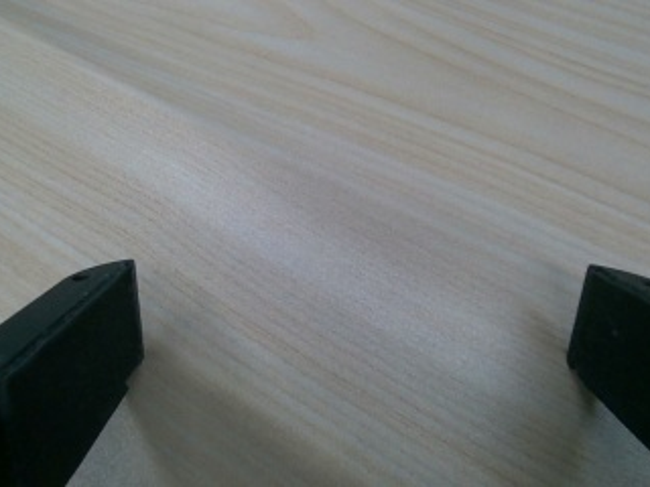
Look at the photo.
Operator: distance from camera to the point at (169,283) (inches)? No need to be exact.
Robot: 4
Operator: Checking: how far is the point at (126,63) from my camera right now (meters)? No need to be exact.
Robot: 0.14
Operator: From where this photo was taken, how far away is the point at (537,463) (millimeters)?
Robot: 89
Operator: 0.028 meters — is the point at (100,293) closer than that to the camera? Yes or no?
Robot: No.
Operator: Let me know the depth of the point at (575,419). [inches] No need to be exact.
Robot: 4
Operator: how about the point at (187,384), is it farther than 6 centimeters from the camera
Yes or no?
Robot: Yes.
